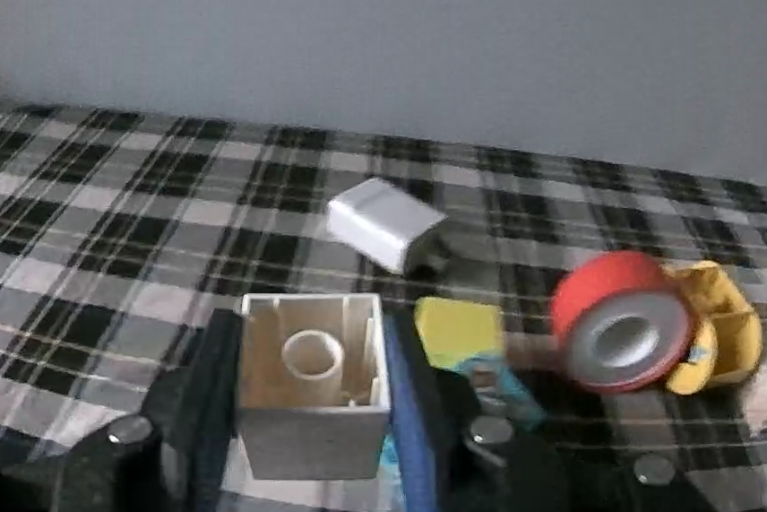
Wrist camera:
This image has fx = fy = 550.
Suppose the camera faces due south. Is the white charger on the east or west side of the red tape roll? East
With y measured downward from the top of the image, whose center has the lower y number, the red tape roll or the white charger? The white charger
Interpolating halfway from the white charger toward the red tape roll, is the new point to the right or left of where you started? Right
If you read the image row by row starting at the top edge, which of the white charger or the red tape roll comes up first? The white charger
